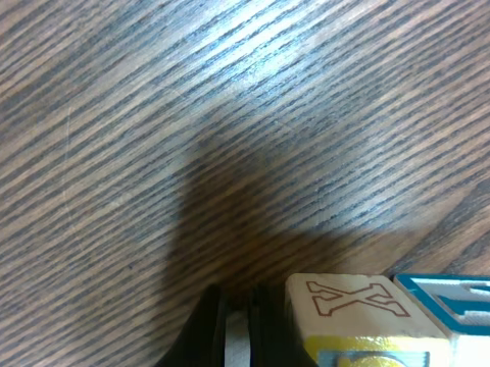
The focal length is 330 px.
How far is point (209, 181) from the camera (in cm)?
9.2
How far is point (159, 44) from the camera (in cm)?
8.7
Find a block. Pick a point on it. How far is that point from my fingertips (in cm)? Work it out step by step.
Where the fingertips would meet: at (231, 301), depth ≈ 9.5 cm
Block: at (362, 326), depth ≈ 7.4 cm
Ahead = object depth - fingertip depth = 7.4 - 9.5 = -2.1 cm
Right of the fingertips ≈ 3.0 cm
Down from the fingertips ≈ -0.2 cm
Straight-line distance = √(ahead² + right² + down²) = √((-2.1)² + 3.0² + (-0.2)²) = 3.7 cm
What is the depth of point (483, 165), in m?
0.088
